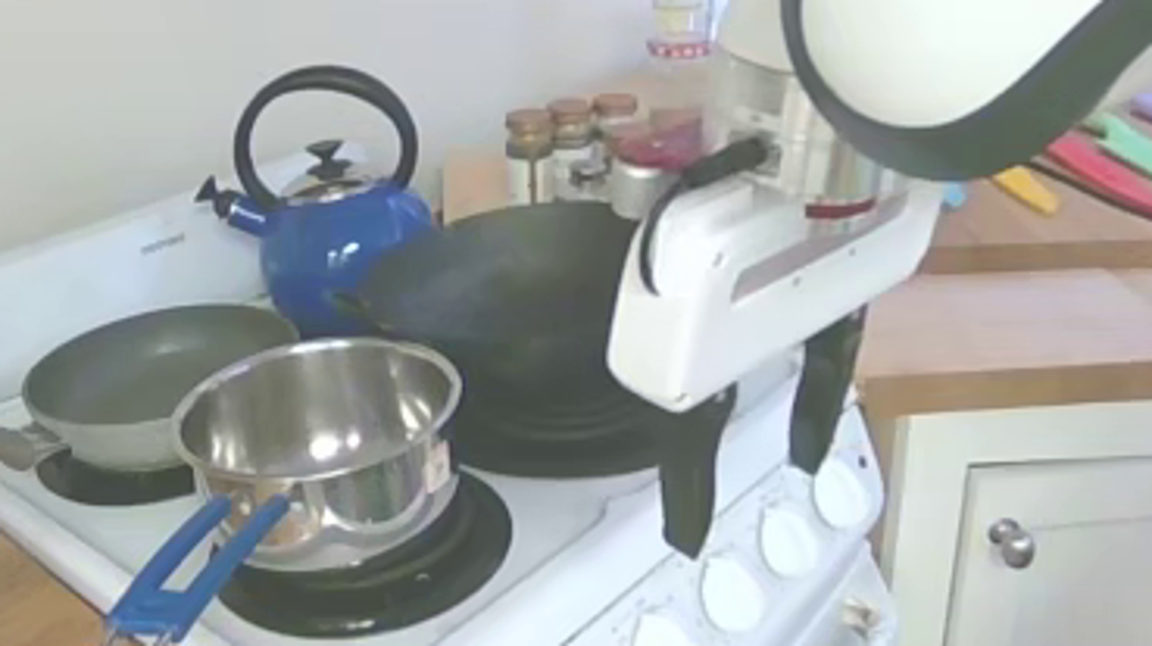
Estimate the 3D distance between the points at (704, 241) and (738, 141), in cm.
5.4
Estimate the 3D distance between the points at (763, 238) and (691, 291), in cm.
4.3
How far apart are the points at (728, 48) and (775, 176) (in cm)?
5.3
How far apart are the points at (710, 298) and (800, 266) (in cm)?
6.3
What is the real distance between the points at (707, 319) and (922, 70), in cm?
15.8
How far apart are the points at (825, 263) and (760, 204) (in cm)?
6.7
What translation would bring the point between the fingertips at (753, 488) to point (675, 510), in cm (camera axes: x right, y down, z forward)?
-4.2, 0.5, -2.5
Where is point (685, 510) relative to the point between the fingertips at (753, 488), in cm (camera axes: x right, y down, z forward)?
-3.9, 0.4, -3.0
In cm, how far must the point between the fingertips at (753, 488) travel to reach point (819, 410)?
5.0
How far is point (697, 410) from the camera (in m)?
0.518
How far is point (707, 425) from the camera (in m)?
0.518
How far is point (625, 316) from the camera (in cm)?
48.0
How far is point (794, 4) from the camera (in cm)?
36.6
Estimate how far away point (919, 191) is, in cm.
55.8
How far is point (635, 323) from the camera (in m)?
0.476
